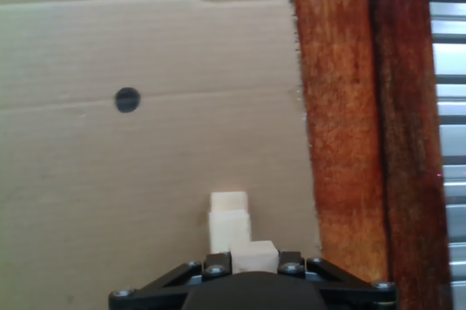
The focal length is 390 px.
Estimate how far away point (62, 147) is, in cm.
33.6
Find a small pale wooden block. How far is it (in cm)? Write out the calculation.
Location: (229, 217)
Edge pixels: (209, 223), (249, 220)
Apparent span = sqrt((249 - 209)**2 + (223 - 220)**2) = 40 px
Physical span ~ 2.9 cm
Depth = focal length * physical span / apparent span = 390 * 2.9 / 40 = 28.3 cm
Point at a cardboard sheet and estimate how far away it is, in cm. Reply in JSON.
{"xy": [99, 176], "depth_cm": 34.0}
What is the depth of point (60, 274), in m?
0.34
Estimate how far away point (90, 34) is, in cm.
33.7
